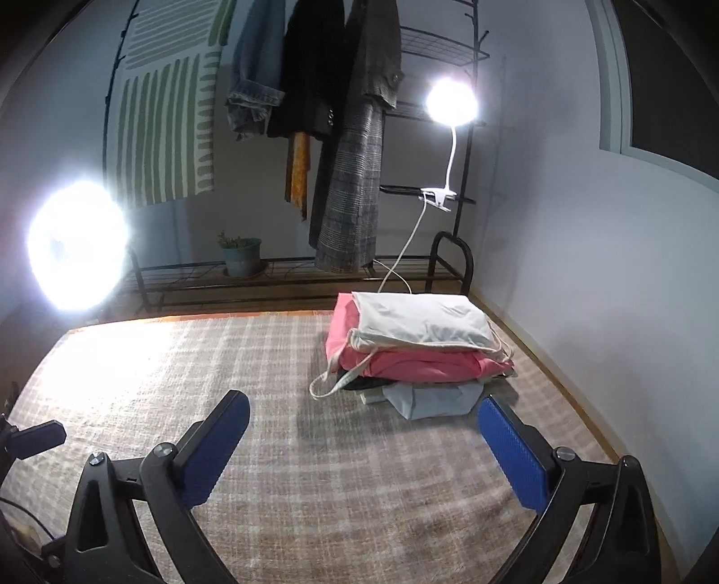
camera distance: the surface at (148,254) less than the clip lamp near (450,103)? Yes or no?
no
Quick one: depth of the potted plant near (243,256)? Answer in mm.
around 853 millimetres
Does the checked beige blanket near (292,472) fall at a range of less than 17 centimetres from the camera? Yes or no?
no
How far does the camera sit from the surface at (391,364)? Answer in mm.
around 340 millimetres
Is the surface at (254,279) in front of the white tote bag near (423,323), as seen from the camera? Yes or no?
no
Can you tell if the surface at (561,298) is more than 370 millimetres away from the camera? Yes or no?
yes
